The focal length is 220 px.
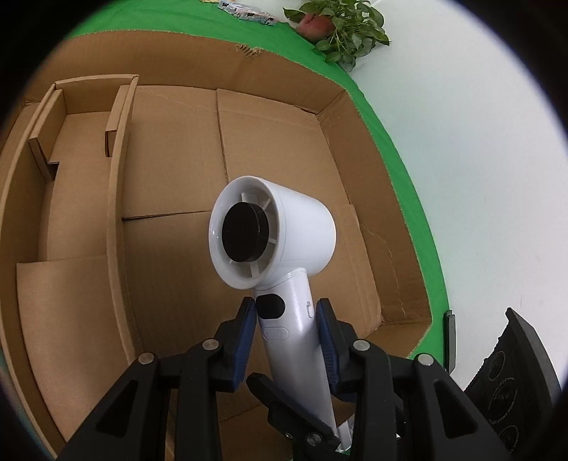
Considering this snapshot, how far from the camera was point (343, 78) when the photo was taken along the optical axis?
0.52 meters

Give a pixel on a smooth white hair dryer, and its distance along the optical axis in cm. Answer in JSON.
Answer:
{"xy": [284, 248], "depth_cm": 9.5}

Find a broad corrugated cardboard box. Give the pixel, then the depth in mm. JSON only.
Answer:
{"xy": [170, 149], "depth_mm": 157}

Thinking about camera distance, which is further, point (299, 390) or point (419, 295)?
point (419, 295)

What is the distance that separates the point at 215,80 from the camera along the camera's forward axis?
0.642 feet

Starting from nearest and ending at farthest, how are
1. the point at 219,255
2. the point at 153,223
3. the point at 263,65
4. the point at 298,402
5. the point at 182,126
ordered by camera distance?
the point at 298,402, the point at 219,255, the point at 153,223, the point at 182,126, the point at 263,65

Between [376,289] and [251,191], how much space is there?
0.20 m

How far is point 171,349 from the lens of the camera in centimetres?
11.9

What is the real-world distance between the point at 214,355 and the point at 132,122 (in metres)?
0.20

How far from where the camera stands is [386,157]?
454 mm

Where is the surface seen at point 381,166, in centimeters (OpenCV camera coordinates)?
(11.0, -9.1, 22.3)

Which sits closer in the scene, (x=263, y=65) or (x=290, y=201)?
(x=290, y=201)

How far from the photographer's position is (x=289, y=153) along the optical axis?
9.29 inches

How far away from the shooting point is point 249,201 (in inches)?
4.38

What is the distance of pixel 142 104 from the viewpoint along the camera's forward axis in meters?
0.15

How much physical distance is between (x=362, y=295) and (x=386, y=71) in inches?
28.10

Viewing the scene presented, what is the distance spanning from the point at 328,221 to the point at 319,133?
0.732 feet

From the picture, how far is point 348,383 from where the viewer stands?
0.06 m

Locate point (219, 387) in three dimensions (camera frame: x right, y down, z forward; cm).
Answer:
(-2.3, 5.0, 6.4)
